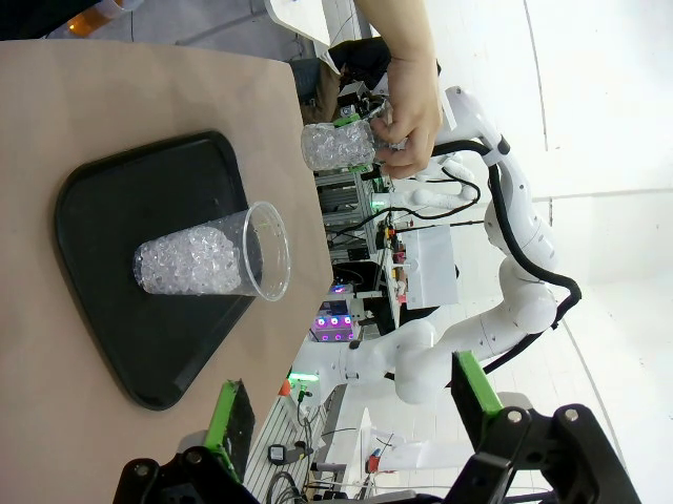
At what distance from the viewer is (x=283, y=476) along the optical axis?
863mm

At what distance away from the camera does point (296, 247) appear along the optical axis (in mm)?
812

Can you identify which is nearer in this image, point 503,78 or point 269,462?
point 269,462

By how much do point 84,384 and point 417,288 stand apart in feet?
8.305

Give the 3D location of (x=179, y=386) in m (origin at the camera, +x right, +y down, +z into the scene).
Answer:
(-0.197, 0.136, 0.409)

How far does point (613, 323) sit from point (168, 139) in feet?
15.390

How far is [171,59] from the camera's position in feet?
1.316

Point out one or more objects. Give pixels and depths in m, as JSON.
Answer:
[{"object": "black tray", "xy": [116, 198], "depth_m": 0.330}]

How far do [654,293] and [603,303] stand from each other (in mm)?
857

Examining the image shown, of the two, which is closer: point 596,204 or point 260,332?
point 260,332

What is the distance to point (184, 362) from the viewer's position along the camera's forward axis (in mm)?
429

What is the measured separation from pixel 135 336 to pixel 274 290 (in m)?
0.160

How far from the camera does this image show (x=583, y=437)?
8.3 cm

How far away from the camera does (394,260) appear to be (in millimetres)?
2932

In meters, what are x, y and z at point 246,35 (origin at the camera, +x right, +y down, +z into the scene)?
(-0.717, -1.739, 2.326)

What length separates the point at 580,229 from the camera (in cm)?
400.2

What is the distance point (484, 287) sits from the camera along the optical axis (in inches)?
174.73
